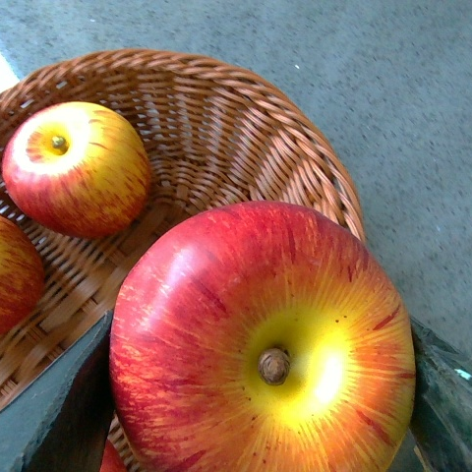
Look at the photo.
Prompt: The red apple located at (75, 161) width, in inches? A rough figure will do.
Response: ~3 inches

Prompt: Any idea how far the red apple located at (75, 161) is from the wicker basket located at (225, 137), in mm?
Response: ~101 millimeters

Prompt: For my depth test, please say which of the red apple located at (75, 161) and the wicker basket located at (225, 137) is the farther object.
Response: The wicker basket

